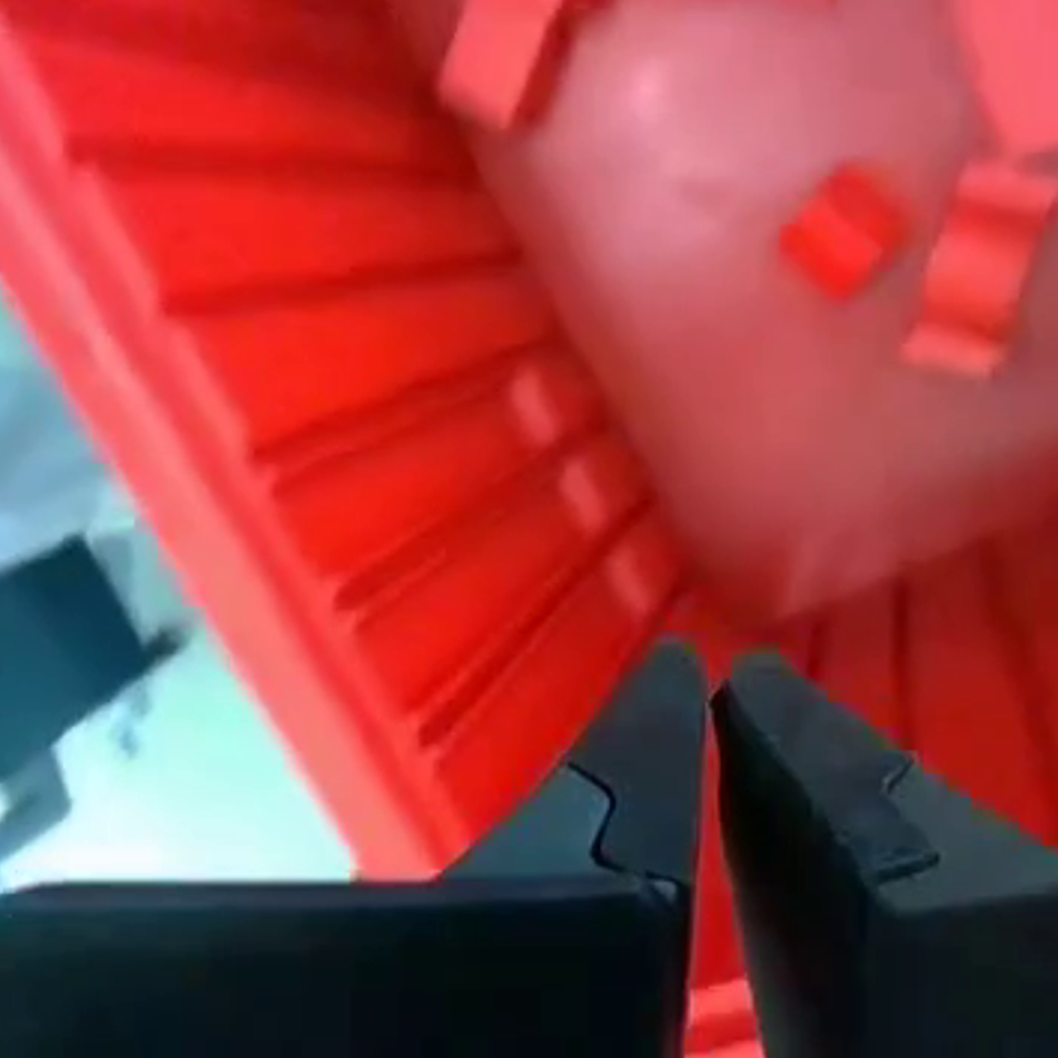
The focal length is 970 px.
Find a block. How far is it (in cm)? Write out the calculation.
Location: (847, 237)
Opposite edges: (803, 274), (890, 188)
Span in the image = √((890 - 803)² + (274 - 188)²) = 122 px
Actual span ≈ 3.2 cm
Depth = focal length · actual span / span in the image = 970 · 3.2 / 122 = 25.4 cm
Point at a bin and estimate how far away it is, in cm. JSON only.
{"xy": [294, 288], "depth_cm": 19.4}
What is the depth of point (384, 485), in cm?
19.9
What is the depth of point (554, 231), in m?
0.285
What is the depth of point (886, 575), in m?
0.287
